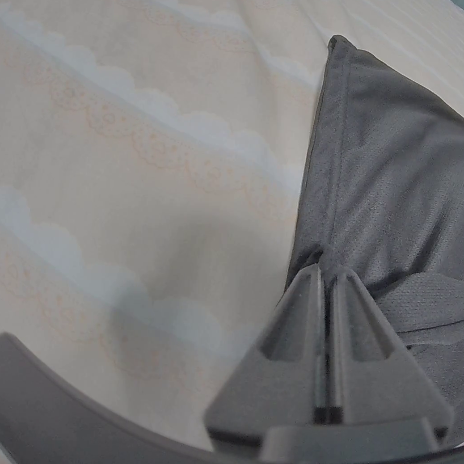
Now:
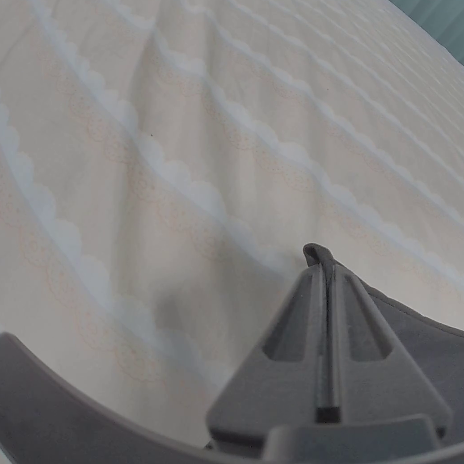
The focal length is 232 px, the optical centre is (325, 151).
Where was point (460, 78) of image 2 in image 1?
out of view
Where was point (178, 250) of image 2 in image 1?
[277, 19]
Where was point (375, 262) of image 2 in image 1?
[393, 55]
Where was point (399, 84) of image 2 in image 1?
out of view
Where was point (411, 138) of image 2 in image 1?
[395, 7]
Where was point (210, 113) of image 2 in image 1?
out of view
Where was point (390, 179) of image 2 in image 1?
[387, 22]
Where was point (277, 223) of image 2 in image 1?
[329, 20]
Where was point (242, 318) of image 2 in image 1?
[327, 55]
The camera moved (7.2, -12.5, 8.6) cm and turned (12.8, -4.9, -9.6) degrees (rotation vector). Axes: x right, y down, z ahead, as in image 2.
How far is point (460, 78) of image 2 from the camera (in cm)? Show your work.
In image 1: out of view, so can't triangulate
Depth ≈ 73.8 cm
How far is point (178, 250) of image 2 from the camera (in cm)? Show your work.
In image 1: (277, 19)
Lens distortion: too large to triangulate
Depth ≈ 10.8 cm
